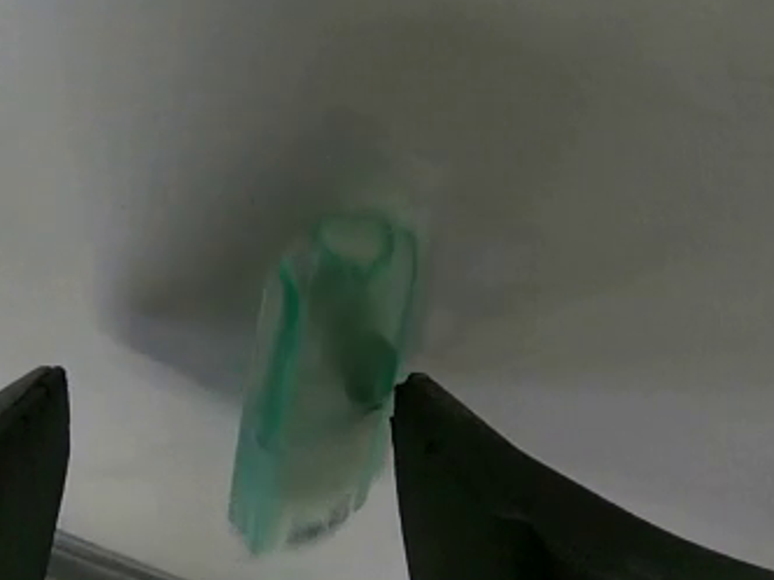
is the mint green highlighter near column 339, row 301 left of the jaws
Nope
